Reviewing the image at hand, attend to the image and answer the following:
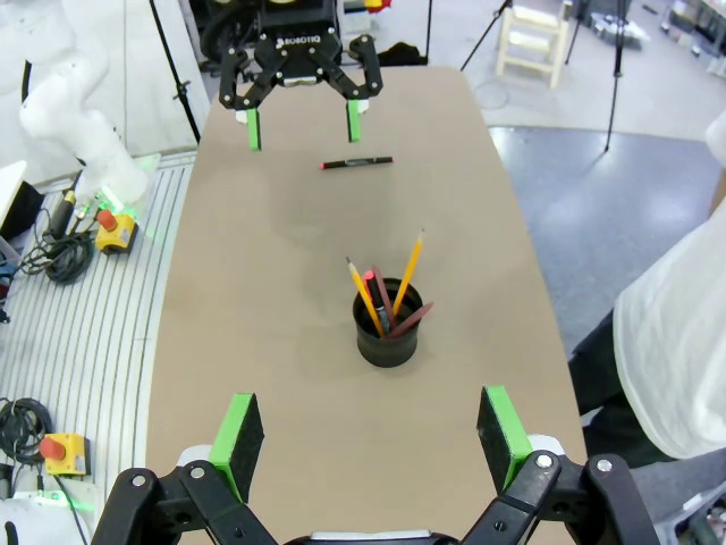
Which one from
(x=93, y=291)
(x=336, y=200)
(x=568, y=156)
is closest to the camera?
(x=336, y=200)

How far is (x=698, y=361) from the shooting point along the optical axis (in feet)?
1.413

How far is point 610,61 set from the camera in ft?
8.625

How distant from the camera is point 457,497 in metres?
0.454

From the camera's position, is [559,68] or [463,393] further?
[559,68]

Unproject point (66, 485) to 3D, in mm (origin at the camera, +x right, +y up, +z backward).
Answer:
(-563, -376, -562)

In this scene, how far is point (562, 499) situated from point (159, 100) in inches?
87.50

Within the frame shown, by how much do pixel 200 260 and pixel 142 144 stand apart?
1.715 m

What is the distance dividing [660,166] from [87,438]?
2.914 meters

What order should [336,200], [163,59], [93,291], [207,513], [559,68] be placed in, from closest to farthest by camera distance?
[207,513]
[336,200]
[93,291]
[163,59]
[559,68]

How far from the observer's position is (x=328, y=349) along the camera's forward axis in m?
0.563

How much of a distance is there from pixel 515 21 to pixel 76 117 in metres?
2.573

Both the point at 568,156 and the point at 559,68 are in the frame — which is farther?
the point at 559,68

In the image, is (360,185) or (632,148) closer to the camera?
(360,185)

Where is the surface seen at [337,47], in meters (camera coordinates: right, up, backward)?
(-0.026, 0.224, -0.343)

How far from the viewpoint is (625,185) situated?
192.9 centimetres

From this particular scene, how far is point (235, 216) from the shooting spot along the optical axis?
0.688 m

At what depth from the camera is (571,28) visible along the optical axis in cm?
275.7

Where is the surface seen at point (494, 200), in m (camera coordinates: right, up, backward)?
(0.223, 0.147, -0.682)

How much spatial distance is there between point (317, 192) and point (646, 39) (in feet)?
13.444

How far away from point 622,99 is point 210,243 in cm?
297.5

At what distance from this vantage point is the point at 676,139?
7.046ft

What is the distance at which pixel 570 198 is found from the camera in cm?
189.0
